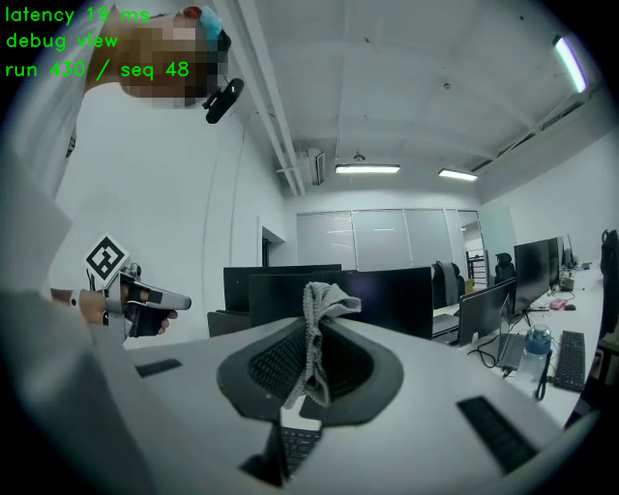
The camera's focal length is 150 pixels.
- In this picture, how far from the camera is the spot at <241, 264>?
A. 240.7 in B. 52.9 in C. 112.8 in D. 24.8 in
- B.
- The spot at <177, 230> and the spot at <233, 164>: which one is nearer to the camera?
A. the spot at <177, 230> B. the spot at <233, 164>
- A.
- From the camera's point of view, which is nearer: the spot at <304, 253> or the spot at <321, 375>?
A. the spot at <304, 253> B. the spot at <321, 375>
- B.
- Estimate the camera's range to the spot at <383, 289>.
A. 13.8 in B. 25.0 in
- A.
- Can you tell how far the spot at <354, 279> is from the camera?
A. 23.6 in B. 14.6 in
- B.
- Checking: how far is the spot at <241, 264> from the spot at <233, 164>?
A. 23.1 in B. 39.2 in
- B.
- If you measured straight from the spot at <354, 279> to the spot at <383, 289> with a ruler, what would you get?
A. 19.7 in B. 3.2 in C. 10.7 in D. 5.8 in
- B.
